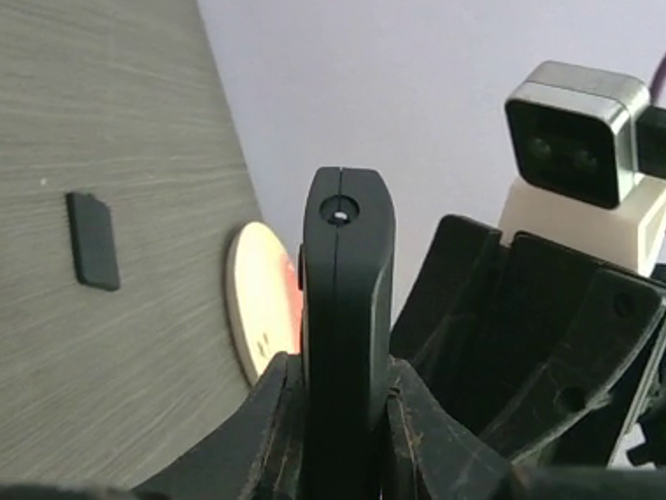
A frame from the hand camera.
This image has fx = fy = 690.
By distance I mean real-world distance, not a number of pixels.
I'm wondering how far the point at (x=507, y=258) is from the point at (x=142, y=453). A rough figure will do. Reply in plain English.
Measured in 3D, the distance from the point at (x=142, y=453) to the point at (x=507, y=258) is 11 inches.

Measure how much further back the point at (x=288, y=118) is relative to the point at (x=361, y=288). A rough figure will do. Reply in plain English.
The point at (x=288, y=118) is more remote from the camera than the point at (x=361, y=288) by 27 inches.

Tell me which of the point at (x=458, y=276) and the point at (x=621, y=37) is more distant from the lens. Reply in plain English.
Ranking the point at (x=458, y=276) and the point at (x=621, y=37) by depth, the farther comes out as the point at (x=621, y=37).

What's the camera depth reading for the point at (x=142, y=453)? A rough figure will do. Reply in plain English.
Relative to the camera, the point at (x=142, y=453) sits at a depth of 16 inches.

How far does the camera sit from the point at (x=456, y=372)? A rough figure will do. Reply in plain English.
Measured from the camera, the point at (x=456, y=372) is 10 inches away.

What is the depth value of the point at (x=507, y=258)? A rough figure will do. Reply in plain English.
From where the picture was taken, the point at (x=507, y=258) is about 9 inches away.

